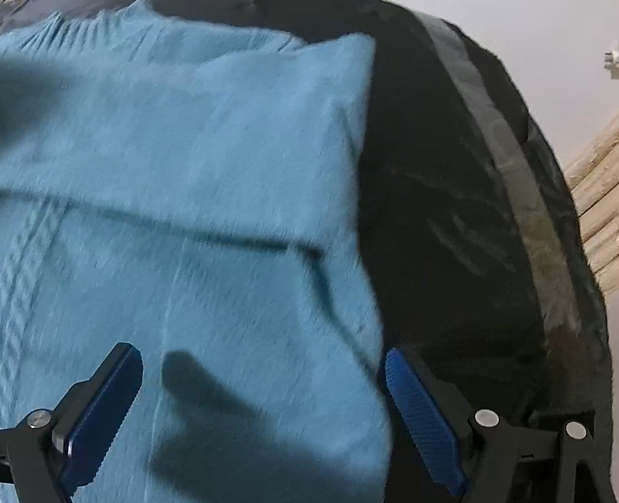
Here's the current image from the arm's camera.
Measured in 3D, the distance from the sleeve located at x=203, y=137 to the surface at x=13, y=209 is 4.4 in.
The camera is separated from the sleeve located at x=203, y=137 by 6.8 in.
Compared with the surface at x=486, y=437, the surface at x=281, y=124 is farther from the lens by 4.5 in.
Between the sweater located at x=91, y=250 and the surface at x=459, y=435, the distance is 6.1 in.
Behind the surface at x=459, y=435, at a greater camera distance, sits the sweater located at x=91, y=250, by 2.6 in.
Behind the surface at x=13, y=209, at a greater camera distance, sits the surface at x=79, y=80, by 1.8 in.
The depth of the surface at x=185, y=92 is 7.4 in.
